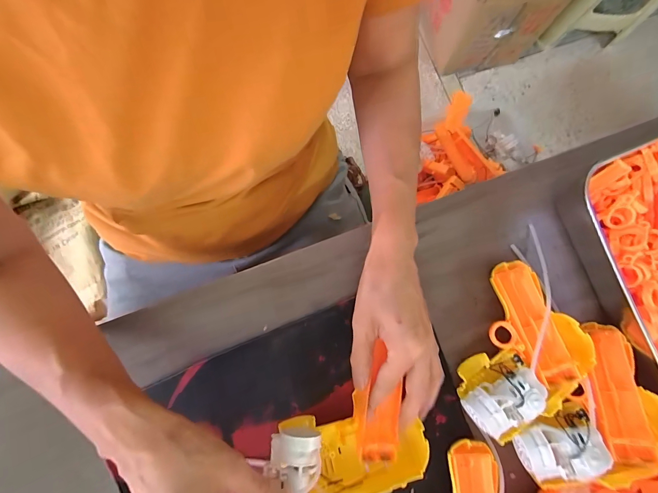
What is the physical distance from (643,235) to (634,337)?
0.096 m

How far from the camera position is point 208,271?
1.382 ft

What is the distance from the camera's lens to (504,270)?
316 millimetres

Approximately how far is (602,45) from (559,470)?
5.533 feet

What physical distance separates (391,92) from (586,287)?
28.8 cm

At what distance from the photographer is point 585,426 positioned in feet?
0.919

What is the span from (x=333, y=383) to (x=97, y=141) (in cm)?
26.4

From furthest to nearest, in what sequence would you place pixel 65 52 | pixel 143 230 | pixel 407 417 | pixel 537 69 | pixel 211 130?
pixel 537 69, pixel 143 230, pixel 407 417, pixel 211 130, pixel 65 52

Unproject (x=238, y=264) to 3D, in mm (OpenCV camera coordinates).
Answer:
(-119, 24, 421)

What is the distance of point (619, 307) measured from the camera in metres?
0.316

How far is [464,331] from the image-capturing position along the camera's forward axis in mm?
314

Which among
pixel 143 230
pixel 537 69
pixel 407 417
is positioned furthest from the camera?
pixel 537 69

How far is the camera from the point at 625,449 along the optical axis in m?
0.273

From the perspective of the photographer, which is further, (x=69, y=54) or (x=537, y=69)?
(x=537, y=69)

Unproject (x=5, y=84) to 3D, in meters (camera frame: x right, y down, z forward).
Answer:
(-0.146, -0.073, 0.144)

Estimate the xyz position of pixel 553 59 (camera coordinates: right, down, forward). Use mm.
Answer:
(880, -737, 1252)

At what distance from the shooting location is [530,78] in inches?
48.90

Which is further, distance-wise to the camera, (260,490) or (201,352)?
(201,352)

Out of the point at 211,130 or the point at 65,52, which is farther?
the point at 211,130

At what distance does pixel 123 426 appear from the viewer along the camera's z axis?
0.650ft

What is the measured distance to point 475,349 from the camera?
0.306 meters

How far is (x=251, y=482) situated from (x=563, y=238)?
37.4cm

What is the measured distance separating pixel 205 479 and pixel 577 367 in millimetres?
317
